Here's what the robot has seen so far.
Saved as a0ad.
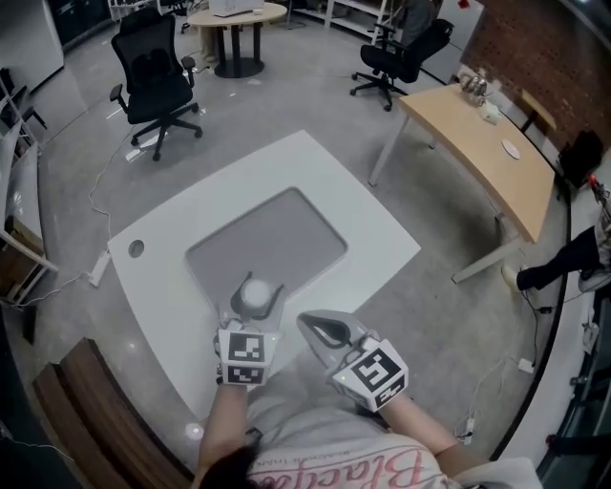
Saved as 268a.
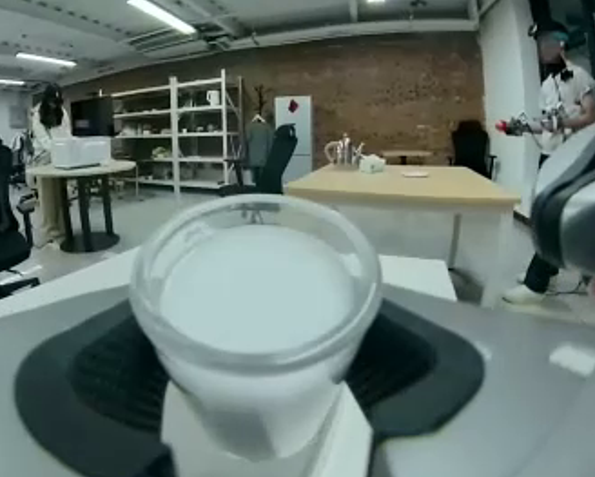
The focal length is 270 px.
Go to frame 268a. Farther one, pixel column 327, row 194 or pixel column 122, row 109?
pixel column 122, row 109

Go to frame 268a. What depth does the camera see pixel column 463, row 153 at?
approximately 10.2 feet

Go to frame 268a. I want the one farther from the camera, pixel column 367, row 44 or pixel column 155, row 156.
pixel column 155, row 156

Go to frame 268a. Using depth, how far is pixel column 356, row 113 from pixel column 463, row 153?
approximately 4.8 feet

